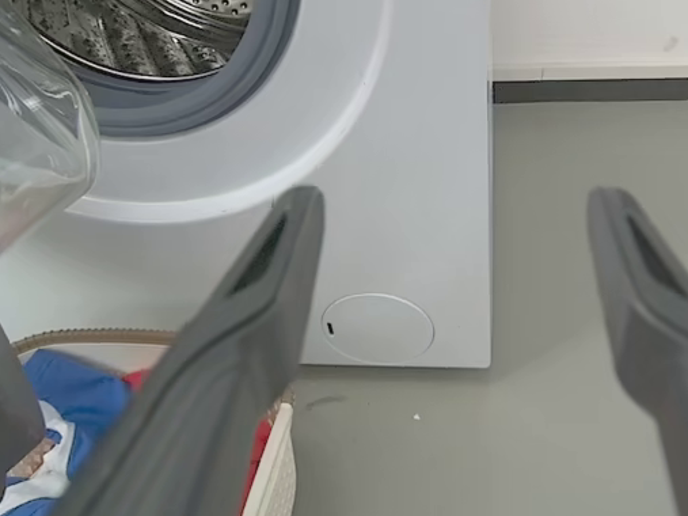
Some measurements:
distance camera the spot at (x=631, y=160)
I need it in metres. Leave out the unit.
0.977
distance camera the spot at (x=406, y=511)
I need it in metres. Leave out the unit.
0.650
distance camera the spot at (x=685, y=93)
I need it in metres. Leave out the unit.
1.057
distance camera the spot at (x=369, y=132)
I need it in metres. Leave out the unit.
0.522
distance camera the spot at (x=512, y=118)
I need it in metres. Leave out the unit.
1.106
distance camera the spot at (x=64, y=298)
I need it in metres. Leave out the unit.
0.737
